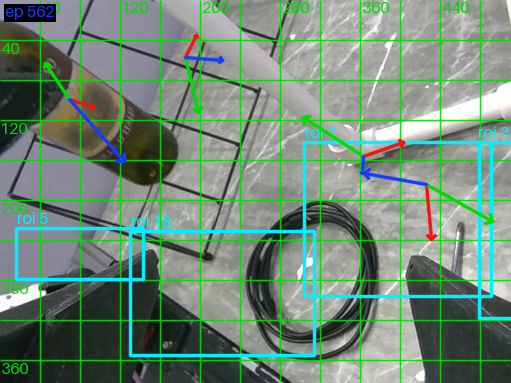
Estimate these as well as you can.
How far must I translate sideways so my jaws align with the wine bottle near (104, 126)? 177 millimeters left.
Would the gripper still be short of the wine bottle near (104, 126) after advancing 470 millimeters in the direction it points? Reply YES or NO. NO.
